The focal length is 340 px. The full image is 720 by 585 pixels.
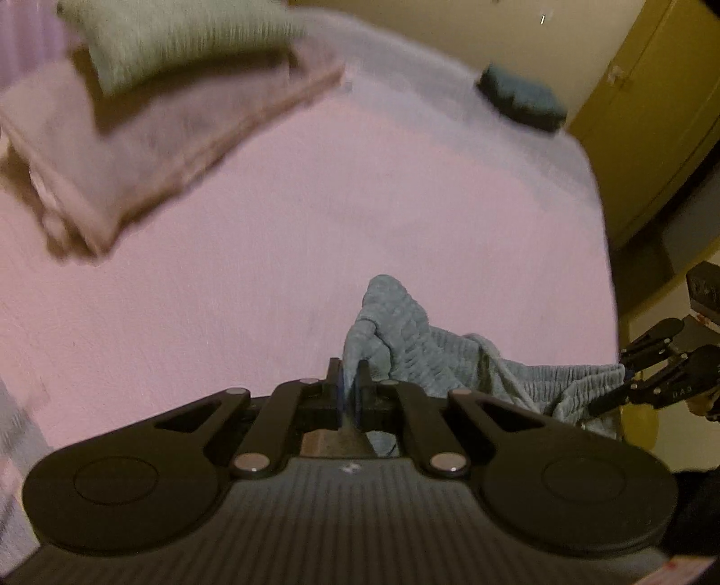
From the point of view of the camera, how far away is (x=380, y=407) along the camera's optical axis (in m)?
0.10

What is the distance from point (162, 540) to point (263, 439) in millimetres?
37

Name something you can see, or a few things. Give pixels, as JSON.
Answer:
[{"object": "yellow cabinet", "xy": [652, 112]}, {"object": "grey drawstring pants", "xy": [407, 339]}, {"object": "grey-green cloth", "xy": [171, 40]}, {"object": "pink bed cover", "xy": [269, 269]}, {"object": "folded pinkish-brown blanket", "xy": [149, 149]}]

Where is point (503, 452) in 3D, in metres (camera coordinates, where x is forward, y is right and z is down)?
(0.062, 0.031, 0.033)

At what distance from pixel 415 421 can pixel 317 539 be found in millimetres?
44

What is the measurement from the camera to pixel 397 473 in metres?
0.06

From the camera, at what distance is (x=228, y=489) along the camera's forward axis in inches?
2.09

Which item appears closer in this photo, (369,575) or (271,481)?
(369,575)

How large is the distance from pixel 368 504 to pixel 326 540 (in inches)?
0.44

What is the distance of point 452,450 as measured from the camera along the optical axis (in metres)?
0.07

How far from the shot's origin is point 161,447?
0.06 meters

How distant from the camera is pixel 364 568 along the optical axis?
3.7 cm

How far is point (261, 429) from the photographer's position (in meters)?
0.08

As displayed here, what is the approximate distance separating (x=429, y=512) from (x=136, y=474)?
0.06 metres

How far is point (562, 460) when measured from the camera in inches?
2.20

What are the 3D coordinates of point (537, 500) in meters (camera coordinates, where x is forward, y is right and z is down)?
(0.047, 0.033, 0.037)
